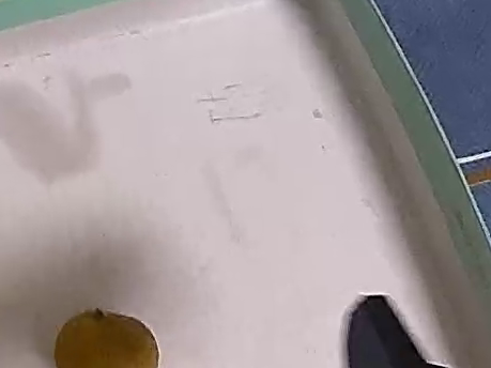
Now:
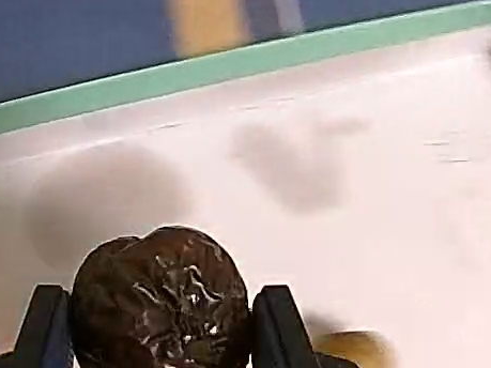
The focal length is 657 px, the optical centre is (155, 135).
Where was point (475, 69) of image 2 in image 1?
[264, 15]
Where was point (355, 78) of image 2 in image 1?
[121, 30]
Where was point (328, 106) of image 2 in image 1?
[90, 61]
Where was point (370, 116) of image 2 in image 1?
[136, 70]
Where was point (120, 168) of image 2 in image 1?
out of view
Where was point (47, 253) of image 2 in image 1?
out of view
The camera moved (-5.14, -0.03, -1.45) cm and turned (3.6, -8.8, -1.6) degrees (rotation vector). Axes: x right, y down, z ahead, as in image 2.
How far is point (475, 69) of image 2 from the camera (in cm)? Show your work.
In image 1: (264, 15)
Lens distortion: too large to triangulate
Depth ~ 23.6 cm
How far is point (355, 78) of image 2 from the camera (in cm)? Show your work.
In image 1: (121, 30)
Lens distortion: too large to triangulate
Depth ~ 23.7 cm
